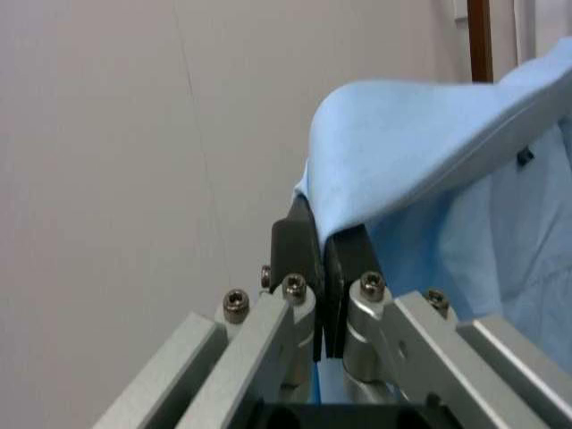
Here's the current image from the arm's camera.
<question>How far would I have to move to get from pixel (298,102) to pixel (95,87) in a straight line?
A. 68.3 cm
B. 41.8 cm
C. 111.6 cm
D. 182.4 cm</question>
<answer>B. 41.8 cm</answer>
<question>Can you tell how far pixel (95,87) is from the camera?
A. 53.1 cm
B. 26.2 cm
C. 107.9 cm
D. 219.1 cm</question>
<answer>A. 53.1 cm</answer>
<question>Checking: how far is pixel (298,102) from my camera right now?
A. 69.5 cm
B. 213.6 cm
C. 121.9 cm
D. 374.4 cm</question>
<answer>A. 69.5 cm</answer>
<question>Range to pixel (143,145)?
A. 113.6 cm
B. 57.2 cm
C. 448.7 cm
D. 225.8 cm</question>
<answer>B. 57.2 cm</answer>
<question>which of pixel (290,164) and pixel (30,234) does the camera see from farther away
A. pixel (30,234)
B. pixel (290,164)</question>
<answer>B. pixel (290,164)</answer>
<question>Depth estimate for pixel (215,106), please.
A. 105.8 cm
B. 62.1 cm
C. 21.3 cm
D. 36.4 cm</question>
<answer>B. 62.1 cm</answer>
<question>If you measured straight from pixel (215,106) to pixel (143,145) with a ruler, what would you get?
A. 15.8 cm
B. 7.6 cm
C. 33.0 cm
D. 68.9 cm</question>
<answer>A. 15.8 cm</answer>
<question>Could you estimate how far pixel (249,71) is from the camera?
A. 64.3 cm
B. 108.5 cm</question>
<answer>A. 64.3 cm</answer>
